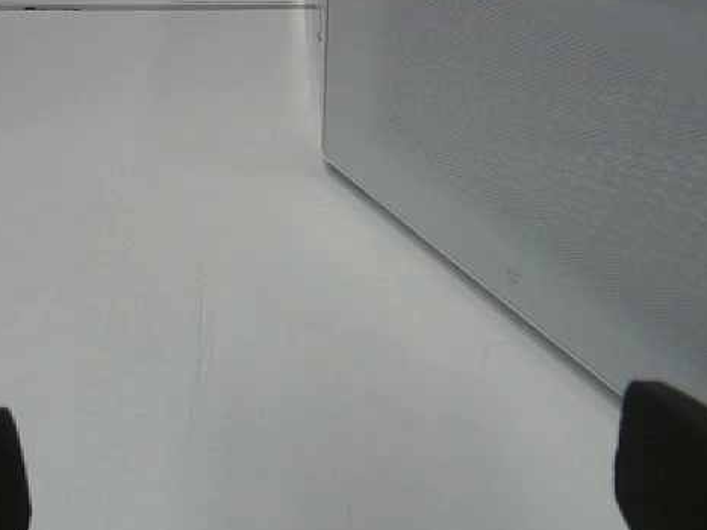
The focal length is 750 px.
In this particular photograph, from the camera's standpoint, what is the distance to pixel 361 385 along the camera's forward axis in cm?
43.8

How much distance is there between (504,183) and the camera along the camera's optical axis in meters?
0.420

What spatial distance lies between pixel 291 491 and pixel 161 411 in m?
0.090

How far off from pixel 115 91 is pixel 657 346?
0.463 metres

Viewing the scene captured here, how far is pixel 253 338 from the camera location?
0.458 meters

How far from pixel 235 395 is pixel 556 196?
0.210 metres

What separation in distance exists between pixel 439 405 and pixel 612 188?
15.3 cm

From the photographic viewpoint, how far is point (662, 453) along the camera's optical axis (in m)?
0.109

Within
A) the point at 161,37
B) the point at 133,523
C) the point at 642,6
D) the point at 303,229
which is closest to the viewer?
the point at 642,6

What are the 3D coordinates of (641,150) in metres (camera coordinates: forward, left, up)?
(0.342, -0.129, 0.051)

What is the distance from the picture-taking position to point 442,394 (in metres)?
0.435

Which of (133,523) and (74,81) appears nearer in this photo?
(133,523)

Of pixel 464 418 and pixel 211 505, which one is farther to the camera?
pixel 464 418

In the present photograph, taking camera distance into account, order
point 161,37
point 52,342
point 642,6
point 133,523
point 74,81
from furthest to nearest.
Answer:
point 161,37 > point 74,81 > point 52,342 > point 133,523 > point 642,6

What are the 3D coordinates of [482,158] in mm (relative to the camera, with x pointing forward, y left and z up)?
(425, -72, 60)

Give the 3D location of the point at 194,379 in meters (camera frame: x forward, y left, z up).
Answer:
(0.437, 0.094, -0.067)

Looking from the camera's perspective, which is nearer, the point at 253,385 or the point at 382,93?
the point at 253,385

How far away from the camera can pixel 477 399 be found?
1.424ft

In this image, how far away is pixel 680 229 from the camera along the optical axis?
0.346 m

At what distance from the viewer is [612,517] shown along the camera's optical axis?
15.34 inches

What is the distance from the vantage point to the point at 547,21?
34.9 centimetres

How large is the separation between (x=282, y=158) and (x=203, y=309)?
0.154 meters
